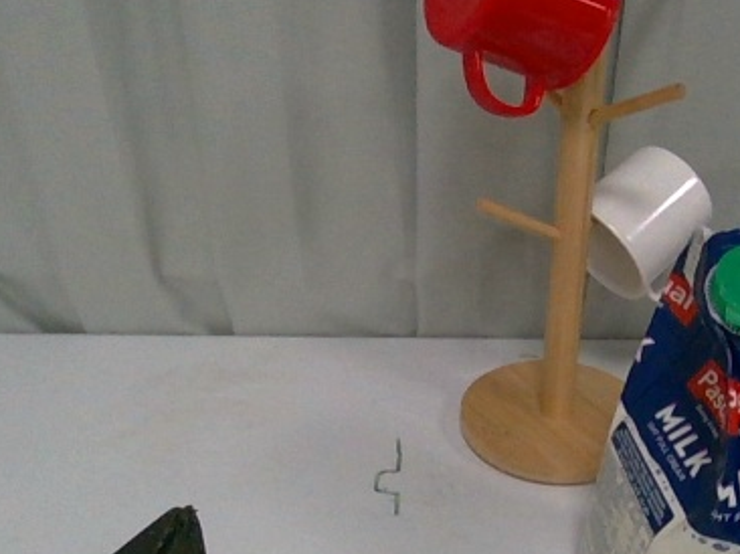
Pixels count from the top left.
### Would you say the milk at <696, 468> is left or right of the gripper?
Right.

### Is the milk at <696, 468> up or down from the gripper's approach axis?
Down.

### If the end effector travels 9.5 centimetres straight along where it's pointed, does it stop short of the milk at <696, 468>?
Yes.

